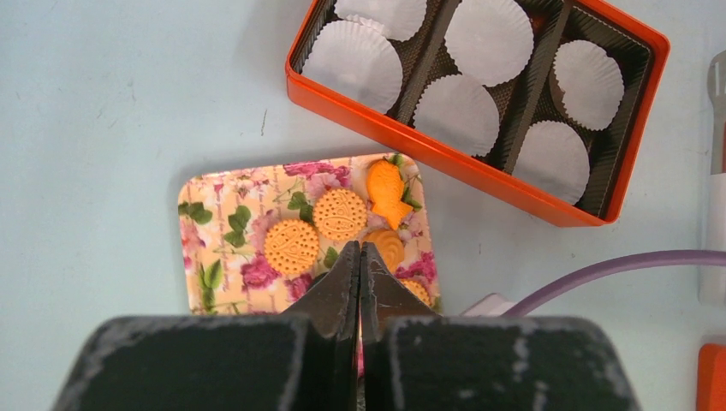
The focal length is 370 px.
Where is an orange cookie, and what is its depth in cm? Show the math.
Pixel: (291, 240)
Edges: (291, 219), (291, 274)
Size in pixels = 274 - 219 = 55 px
Real size ≈ 4.8 cm
Depth = focal length * real size / size in pixels = 370 * 4.8 / 55 = 32.3 cm
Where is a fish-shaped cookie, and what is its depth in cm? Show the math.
Pixel: (384, 183)
Edges: (375, 161), (398, 226)
Size in pixels = sqrt((398 - 375)^2 + (226 - 161)^2) = 69 px
Real size ≈ 6.2 cm
Depth = focal length * real size / size in pixels = 370 * 6.2 / 69 = 33.2 cm
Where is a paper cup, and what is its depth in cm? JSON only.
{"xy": [490, 36], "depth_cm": 36.3}
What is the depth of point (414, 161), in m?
0.34
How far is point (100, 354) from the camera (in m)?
0.03
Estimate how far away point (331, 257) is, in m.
0.33
